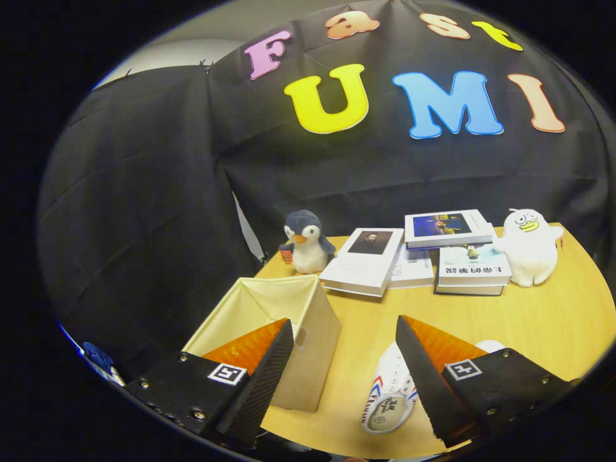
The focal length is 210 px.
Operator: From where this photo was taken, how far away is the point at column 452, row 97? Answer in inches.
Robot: Roughly 17.2 inches.
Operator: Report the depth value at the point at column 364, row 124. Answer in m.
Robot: 0.654 meters or so.
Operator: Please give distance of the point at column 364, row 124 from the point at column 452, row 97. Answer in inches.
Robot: Straight line: 13.9 inches.
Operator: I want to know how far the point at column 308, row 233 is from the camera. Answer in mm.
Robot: Around 559 millimeters.
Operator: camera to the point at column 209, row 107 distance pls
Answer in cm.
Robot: The camera is 90.0 centimeters from the point at column 209, row 107.
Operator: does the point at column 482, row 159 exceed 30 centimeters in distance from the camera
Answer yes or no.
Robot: yes
